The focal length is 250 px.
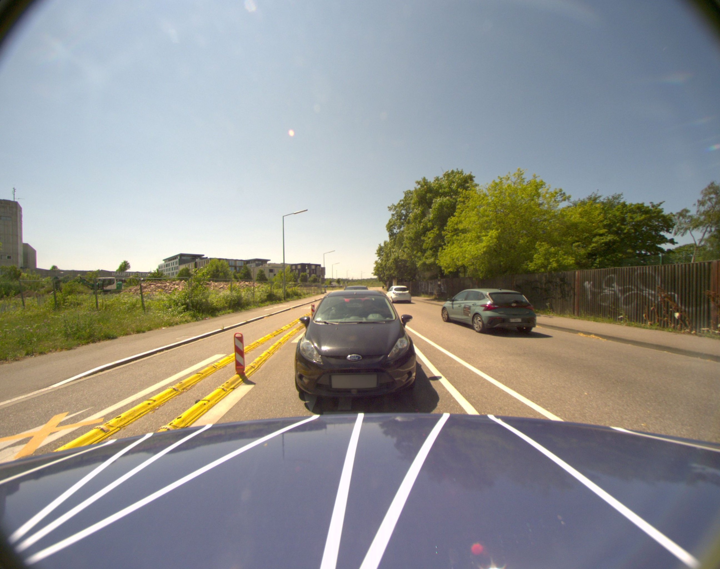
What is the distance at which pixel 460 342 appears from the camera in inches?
288

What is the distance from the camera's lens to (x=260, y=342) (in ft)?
25.2

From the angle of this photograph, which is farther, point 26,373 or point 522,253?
point 522,253

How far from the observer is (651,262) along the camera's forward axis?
4302cm

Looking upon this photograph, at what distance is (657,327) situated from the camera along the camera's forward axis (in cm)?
808

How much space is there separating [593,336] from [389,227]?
98.8 ft

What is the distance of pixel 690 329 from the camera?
24.0 ft

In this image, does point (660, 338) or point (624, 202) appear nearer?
point (660, 338)

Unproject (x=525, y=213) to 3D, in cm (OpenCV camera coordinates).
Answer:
(1001, -449, 1537)

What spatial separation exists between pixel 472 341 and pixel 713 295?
6.47 meters

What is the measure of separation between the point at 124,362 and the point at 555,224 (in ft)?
59.1

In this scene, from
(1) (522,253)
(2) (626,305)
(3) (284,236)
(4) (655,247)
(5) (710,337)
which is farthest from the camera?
(4) (655,247)

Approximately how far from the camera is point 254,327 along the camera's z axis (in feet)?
34.8

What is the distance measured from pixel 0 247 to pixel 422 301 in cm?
2379

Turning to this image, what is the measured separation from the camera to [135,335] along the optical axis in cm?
831

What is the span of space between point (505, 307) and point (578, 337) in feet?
11.2

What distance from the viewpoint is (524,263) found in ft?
49.9

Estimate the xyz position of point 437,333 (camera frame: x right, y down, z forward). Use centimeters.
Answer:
(262, 158, 866)

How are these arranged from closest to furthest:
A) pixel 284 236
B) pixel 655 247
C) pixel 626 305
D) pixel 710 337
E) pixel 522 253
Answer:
1. pixel 710 337
2. pixel 626 305
3. pixel 522 253
4. pixel 284 236
5. pixel 655 247

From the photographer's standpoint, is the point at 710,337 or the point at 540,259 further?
the point at 540,259

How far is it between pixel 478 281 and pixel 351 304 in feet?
53.6

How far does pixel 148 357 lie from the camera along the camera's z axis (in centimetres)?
604

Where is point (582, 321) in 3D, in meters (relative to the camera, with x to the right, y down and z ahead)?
(9.02, 1.38, 10.33)
